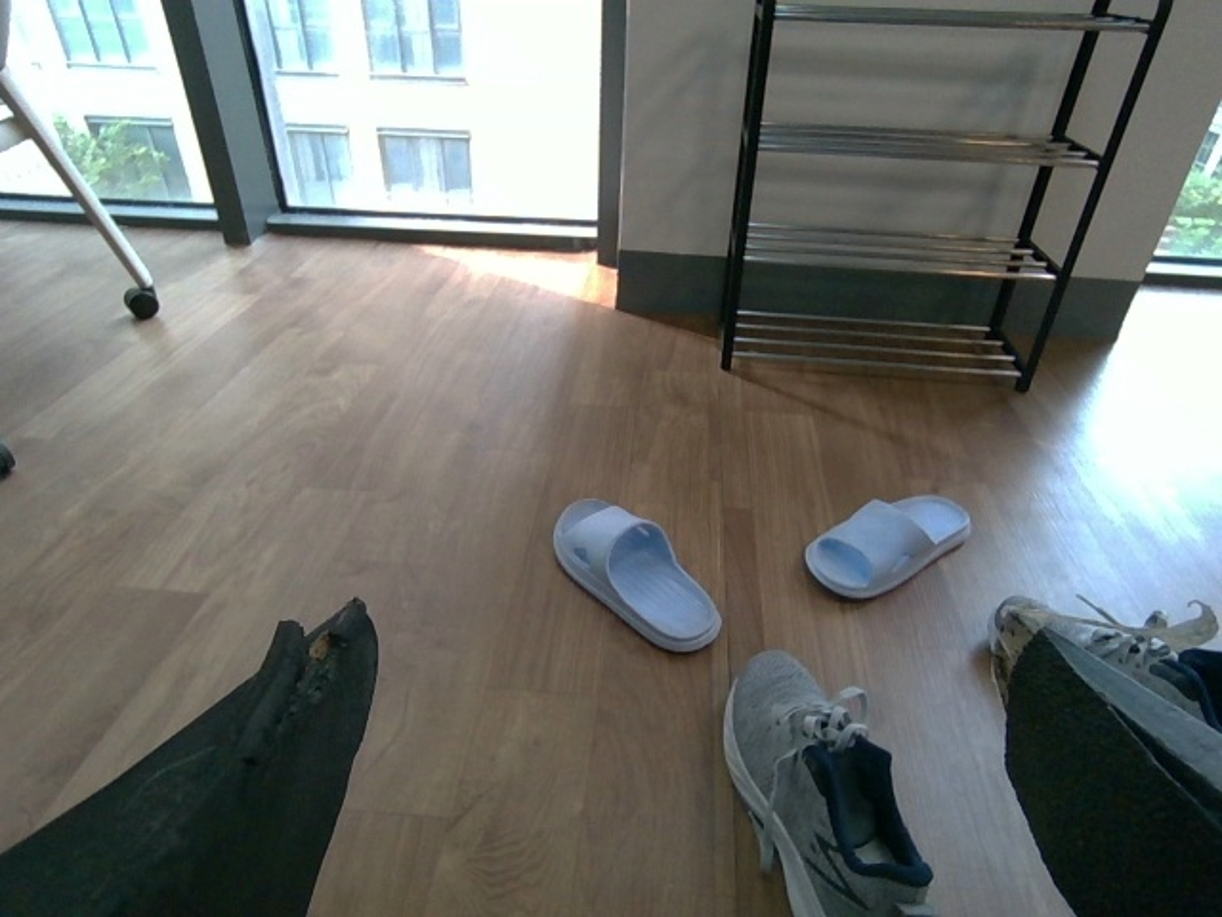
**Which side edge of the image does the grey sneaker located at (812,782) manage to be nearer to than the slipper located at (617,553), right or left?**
right

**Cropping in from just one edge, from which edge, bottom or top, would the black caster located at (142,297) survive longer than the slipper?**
bottom

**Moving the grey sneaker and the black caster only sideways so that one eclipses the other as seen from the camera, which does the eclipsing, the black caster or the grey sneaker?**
the grey sneaker

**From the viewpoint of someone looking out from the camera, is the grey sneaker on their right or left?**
right

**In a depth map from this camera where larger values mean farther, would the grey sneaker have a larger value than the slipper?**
no

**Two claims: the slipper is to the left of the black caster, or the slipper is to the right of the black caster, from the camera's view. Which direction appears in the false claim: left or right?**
left

